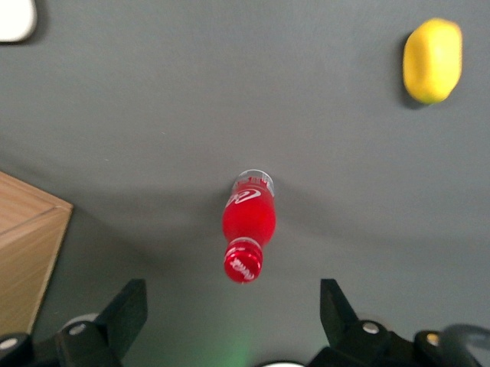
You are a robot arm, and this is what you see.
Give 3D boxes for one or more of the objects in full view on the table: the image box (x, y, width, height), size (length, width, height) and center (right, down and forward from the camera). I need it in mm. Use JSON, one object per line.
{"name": "red coca-cola bottle", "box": [222, 170, 54, 113], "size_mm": [46, 35, 195], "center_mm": [6, 24, 293]}
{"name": "yellow lemon", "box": [403, 18, 59, 86], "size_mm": [81, 46, 44], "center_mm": [199, -130, 315]}

